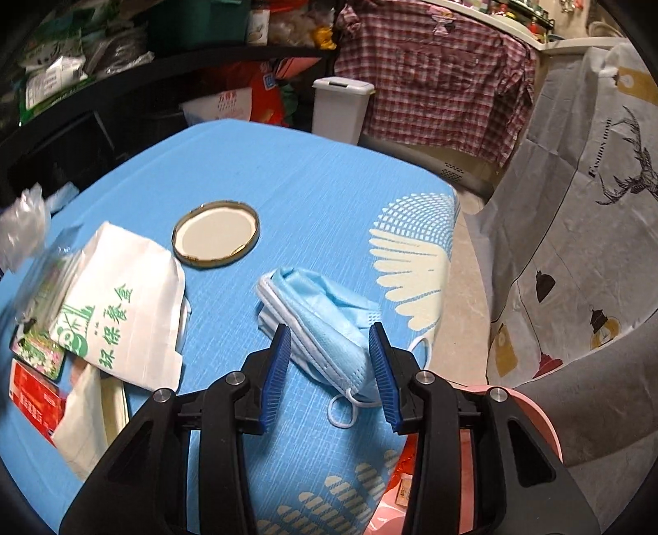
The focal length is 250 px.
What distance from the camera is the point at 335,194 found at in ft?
0.859

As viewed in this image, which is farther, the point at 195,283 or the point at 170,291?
the point at 195,283

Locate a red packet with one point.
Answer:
(35, 397)

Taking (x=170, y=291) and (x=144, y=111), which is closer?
(x=170, y=291)

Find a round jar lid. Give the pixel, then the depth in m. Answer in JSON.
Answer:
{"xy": [216, 234], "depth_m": 0.197}

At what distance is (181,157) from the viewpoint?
0.943ft

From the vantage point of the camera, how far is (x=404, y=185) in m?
0.298

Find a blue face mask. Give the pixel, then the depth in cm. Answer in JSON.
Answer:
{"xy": [321, 317], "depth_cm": 13.6}

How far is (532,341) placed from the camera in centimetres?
35.3

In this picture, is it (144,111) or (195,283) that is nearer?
(195,283)

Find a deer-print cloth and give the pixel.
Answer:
(596,205)

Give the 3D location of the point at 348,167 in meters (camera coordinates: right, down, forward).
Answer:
(0.026, -0.133, 0.308)

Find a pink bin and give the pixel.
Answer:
[530, 416]

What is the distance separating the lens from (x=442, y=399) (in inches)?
2.49

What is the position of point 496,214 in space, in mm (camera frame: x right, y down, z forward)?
(600, -198, 743)

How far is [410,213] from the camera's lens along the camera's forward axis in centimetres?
26.0

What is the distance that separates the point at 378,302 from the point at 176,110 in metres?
0.581

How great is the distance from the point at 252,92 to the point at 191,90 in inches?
8.35

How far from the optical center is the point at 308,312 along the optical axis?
0.133m

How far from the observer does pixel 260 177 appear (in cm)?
26.7

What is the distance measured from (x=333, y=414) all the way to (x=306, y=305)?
0.209 feet

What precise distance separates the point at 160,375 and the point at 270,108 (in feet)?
2.791
